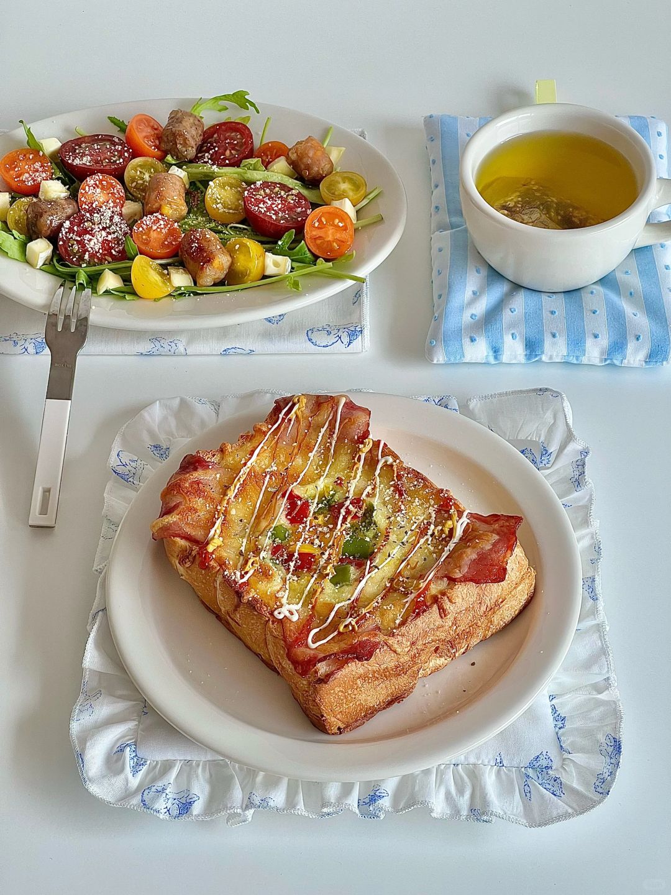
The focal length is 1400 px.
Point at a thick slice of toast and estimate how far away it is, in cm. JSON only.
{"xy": [339, 559], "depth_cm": 64.5}
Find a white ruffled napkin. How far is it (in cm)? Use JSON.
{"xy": [465, 787], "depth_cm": 61.9}
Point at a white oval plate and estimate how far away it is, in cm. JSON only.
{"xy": [264, 701], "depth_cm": 62.8}
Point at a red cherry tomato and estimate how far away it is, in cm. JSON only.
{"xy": [95, 156], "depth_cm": 85.5}
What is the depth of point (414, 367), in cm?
79.7
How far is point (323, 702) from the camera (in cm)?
59.9
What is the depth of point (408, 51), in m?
1.016
